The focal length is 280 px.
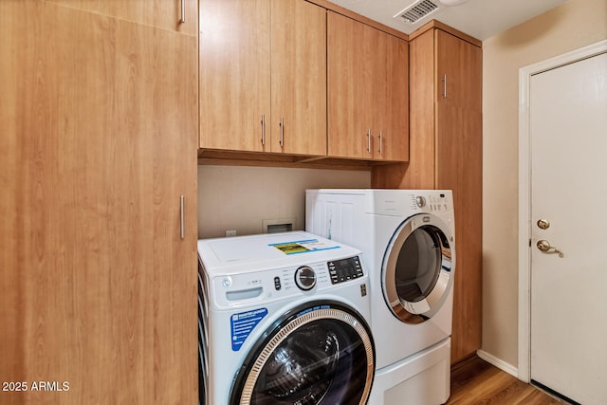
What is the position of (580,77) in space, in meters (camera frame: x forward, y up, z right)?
(1.63, 0.73, 1.61)

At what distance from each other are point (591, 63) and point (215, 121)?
6.93 feet

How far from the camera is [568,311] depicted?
1.71 metres

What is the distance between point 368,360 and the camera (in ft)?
4.12

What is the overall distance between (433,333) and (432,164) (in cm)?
104

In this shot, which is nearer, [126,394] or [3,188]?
[3,188]

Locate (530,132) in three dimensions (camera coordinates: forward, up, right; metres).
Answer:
(1.85, 0.46, 1.50)

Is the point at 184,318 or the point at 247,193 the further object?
the point at 247,193

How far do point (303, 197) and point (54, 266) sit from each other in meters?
1.43

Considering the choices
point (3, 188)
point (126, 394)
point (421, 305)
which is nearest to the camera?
point (3, 188)

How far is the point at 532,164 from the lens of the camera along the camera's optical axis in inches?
72.4

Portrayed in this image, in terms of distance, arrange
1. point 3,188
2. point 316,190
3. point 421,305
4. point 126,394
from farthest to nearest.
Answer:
point 316,190 > point 421,305 > point 126,394 > point 3,188

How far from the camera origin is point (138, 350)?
965mm

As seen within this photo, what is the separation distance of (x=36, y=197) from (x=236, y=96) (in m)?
0.89

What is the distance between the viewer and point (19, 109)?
0.82m

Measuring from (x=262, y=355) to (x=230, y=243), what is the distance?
2.09 feet

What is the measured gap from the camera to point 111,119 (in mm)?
919

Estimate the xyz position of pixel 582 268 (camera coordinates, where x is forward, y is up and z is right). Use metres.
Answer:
(1.65, -0.39, 1.65)

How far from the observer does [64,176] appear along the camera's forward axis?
34.2 inches

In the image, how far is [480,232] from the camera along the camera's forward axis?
7.00 feet

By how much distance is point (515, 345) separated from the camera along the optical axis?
1975 mm

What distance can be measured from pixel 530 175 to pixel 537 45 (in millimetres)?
838

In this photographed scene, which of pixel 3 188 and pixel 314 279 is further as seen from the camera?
pixel 314 279
